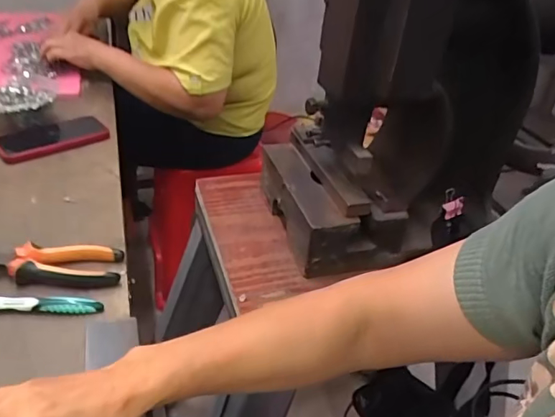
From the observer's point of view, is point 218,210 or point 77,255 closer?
point 77,255

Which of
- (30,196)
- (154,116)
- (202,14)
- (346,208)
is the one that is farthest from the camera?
(154,116)

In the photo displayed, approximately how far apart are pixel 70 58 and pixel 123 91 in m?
0.132

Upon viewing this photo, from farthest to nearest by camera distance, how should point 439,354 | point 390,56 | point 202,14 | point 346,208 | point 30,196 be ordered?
1. point 202,14
2. point 30,196
3. point 346,208
4. point 390,56
5. point 439,354

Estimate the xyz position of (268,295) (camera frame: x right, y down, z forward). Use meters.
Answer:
(-0.011, 0.104, 0.583)

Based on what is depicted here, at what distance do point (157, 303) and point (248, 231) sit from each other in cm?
81.6

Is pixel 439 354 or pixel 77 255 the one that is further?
pixel 77 255

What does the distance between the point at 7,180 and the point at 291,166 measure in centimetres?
40.0

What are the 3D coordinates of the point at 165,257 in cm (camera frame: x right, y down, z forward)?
(-32.4, 14.0, 138.7)

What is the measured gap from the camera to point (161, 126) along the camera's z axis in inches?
43.10

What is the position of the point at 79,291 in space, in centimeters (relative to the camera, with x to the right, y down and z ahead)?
(-21.3, 8.9, 50.9)

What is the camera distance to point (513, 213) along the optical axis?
339 millimetres

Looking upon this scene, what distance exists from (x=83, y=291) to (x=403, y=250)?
0.390 m

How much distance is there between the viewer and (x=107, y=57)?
94.4 cm

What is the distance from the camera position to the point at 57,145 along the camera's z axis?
735 mm

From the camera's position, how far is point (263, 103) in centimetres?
118.0

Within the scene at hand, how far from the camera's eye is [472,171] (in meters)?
0.647

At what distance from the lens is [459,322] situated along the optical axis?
36.9cm

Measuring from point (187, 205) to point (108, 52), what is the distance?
449 millimetres

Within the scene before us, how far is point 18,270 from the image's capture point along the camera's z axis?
19.48 inches

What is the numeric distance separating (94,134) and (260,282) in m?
0.402

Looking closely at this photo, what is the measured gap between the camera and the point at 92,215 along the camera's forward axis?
0.619 m

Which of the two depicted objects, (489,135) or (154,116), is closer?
(489,135)
